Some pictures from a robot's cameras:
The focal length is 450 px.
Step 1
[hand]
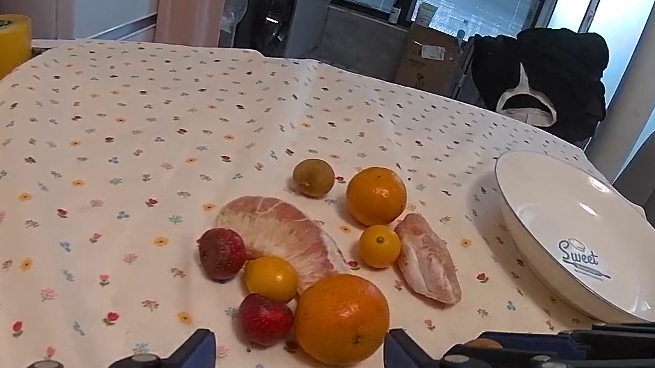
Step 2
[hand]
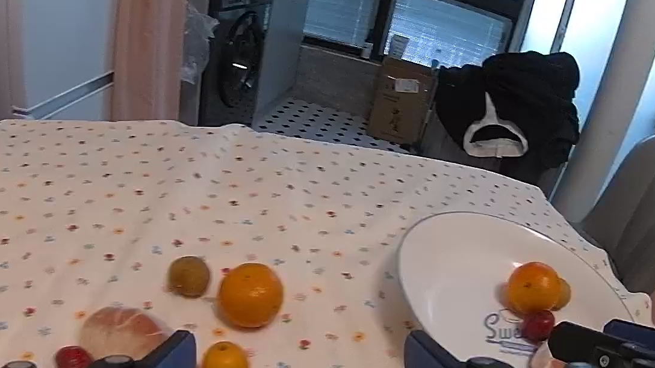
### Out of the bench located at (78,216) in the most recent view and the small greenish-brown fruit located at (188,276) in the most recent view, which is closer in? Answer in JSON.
{"answer": "small greenish-brown fruit"}

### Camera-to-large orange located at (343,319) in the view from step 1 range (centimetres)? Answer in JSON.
{"answer_cm": 18.9}

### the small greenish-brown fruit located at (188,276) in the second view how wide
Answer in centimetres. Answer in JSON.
{"answer_cm": 2.9}

